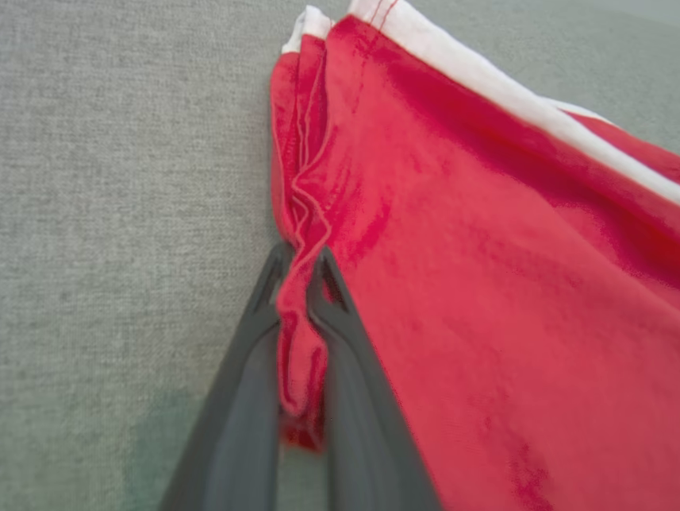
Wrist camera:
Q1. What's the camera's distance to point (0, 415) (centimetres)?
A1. Around 7.8 centimetres.

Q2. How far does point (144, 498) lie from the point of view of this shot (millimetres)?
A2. It's 84 millimetres away.

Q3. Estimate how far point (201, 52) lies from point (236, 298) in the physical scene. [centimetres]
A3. Roughly 9.6 centimetres.

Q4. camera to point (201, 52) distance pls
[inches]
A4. Its depth is about 5.4 inches.

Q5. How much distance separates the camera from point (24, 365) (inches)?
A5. It's 3.3 inches away.

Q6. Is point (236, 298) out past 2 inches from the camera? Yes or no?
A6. yes

